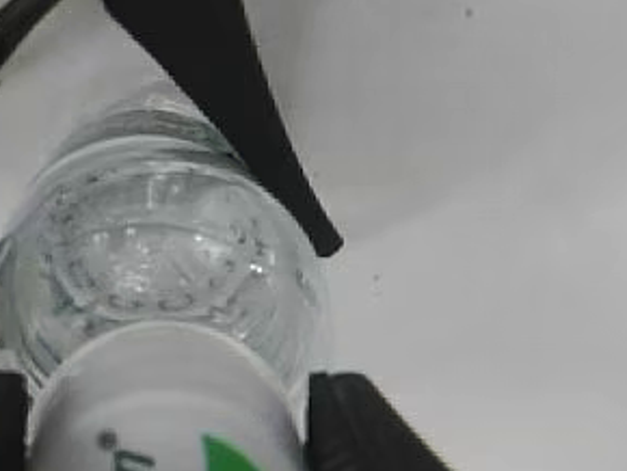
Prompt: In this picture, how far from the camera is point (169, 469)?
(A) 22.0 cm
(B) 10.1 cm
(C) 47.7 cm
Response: B

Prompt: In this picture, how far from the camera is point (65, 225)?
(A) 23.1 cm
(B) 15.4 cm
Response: B

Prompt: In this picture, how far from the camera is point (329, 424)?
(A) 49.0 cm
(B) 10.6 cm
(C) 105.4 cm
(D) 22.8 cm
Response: B

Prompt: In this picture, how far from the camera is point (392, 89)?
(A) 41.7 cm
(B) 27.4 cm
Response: B

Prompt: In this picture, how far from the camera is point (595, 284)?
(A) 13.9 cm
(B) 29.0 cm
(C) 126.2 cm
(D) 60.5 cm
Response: B

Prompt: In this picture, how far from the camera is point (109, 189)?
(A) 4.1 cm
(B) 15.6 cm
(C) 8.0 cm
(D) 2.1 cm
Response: B

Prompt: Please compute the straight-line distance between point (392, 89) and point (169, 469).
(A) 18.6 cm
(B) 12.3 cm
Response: A

